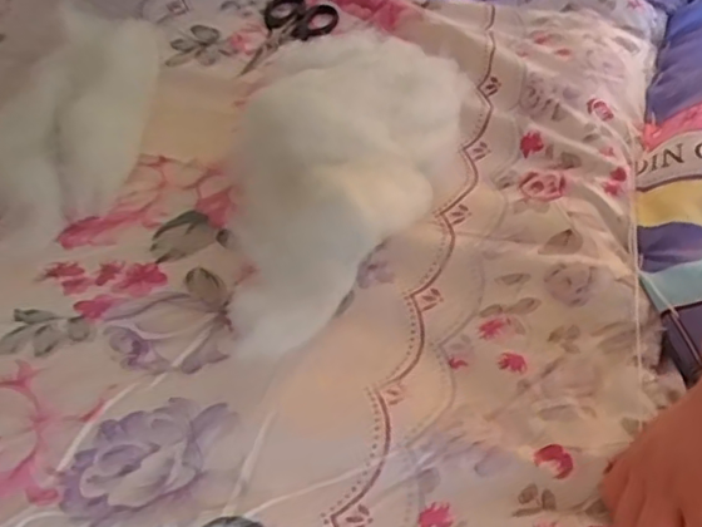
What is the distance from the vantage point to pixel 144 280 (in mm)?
477

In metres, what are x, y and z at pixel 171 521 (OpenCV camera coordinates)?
(-0.090, 0.130, 0.375)

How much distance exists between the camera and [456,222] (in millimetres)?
505

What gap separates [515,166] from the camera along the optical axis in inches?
21.48

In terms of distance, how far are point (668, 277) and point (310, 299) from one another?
0.230m

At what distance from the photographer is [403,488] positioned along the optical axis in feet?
1.277

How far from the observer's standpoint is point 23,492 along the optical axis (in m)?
0.390

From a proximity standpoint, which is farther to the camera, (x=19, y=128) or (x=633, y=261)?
(x=19, y=128)

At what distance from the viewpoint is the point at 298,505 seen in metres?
0.384

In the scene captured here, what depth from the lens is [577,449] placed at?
384 millimetres

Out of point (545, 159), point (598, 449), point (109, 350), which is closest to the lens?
point (598, 449)

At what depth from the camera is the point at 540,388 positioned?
424 millimetres

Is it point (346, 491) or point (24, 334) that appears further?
point (24, 334)

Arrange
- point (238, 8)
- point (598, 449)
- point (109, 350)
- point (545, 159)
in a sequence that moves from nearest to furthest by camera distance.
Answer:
1. point (598, 449)
2. point (109, 350)
3. point (545, 159)
4. point (238, 8)

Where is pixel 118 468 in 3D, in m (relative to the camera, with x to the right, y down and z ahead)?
(-0.123, 0.109, 0.396)

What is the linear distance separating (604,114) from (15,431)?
45.7cm

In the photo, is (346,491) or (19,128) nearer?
(346,491)

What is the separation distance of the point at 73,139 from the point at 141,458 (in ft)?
0.811

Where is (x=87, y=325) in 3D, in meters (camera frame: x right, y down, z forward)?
(-0.157, 0.037, 0.448)

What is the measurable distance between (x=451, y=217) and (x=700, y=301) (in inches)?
6.70

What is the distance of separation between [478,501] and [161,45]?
0.457 meters

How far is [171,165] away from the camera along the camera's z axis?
547 mm

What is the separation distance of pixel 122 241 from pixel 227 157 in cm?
10.5
